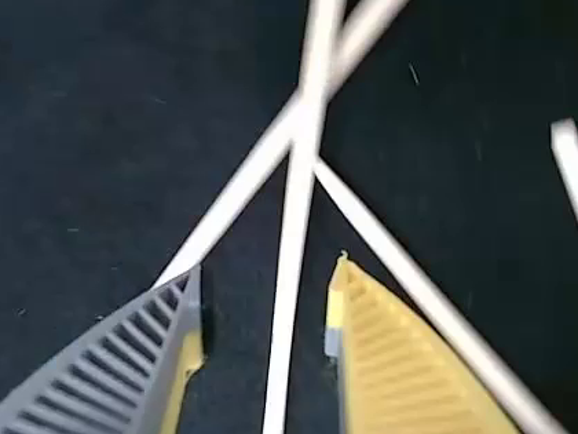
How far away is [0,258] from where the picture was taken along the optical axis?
18.1 cm

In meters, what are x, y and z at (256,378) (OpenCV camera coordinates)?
(-0.010, 0.048, 0.189)

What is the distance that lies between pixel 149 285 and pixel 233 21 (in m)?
0.08

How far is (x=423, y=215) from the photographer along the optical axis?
17.2 cm

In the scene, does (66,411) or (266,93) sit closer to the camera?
(66,411)

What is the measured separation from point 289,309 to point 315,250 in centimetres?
1.9

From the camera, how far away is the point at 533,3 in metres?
0.16

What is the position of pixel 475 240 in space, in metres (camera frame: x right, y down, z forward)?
(0.050, 0.006, 0.173)

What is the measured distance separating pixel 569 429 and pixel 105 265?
0.14 metres

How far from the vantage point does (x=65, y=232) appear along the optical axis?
0.582 ft

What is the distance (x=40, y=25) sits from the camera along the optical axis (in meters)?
0.16

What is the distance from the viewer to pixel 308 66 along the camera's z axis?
16.1 centimetres

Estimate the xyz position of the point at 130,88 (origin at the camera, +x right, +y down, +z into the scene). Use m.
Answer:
(-0.043, -0.035, 0.165)

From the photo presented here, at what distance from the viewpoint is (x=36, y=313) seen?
0.18 metres

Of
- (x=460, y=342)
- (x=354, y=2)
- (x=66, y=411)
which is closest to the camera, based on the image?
(x=66, y=411)

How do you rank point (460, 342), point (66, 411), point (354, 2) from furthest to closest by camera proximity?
point (460, 342), point (354, 2), point (66, 411)

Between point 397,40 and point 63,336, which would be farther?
point 63,336

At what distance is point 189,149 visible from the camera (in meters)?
0.17

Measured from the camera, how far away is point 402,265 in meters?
0.18

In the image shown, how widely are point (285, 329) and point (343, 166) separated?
5.1 cm

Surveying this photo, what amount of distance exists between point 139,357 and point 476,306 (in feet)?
0.36

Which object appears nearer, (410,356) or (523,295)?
(410,356)

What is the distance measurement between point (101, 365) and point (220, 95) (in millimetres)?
89
